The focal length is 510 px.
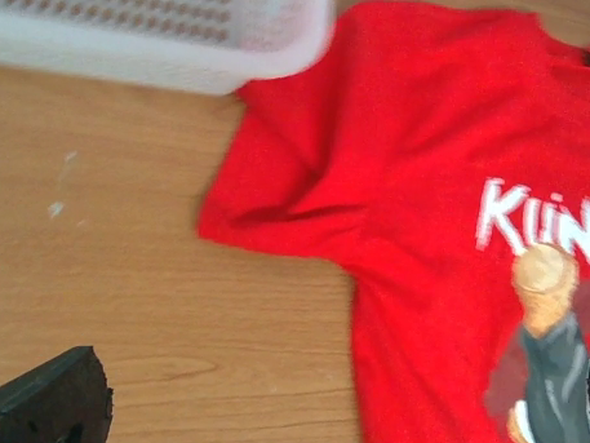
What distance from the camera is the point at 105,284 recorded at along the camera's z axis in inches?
12.17

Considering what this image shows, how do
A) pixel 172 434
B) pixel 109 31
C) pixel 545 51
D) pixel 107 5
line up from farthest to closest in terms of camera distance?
1. pixel 545 51
2. pixel 107 5
3. pixel 172 434
4. pixel 109 31

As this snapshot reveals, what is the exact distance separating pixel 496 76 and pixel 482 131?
0.180ft

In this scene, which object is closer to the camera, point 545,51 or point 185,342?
point 185,342

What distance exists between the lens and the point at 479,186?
1.255ft

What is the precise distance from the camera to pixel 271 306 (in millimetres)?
328

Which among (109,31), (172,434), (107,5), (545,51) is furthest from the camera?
(545,51)

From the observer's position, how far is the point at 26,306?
297 millimetres

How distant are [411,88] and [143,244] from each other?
22.8 centimetres

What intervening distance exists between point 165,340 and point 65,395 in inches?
9.10

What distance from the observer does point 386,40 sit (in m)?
0.380

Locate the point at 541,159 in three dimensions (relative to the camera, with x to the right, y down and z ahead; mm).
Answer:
(207, -52, 405)

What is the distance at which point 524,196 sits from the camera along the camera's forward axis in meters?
0.393

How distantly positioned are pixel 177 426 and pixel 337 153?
0.192 m

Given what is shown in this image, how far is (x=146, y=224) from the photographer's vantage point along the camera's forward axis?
323 millimetres

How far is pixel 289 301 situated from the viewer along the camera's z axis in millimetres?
331

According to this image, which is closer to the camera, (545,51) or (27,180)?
(27,180)

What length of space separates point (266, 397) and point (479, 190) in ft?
0.712

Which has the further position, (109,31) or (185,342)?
(185,342)

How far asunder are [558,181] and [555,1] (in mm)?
190

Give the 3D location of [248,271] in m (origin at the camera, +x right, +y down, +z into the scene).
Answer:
(-0.029, 0.032, 0.330)

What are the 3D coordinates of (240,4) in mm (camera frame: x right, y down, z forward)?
(-40, -160, 367)

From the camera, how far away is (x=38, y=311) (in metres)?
0.298
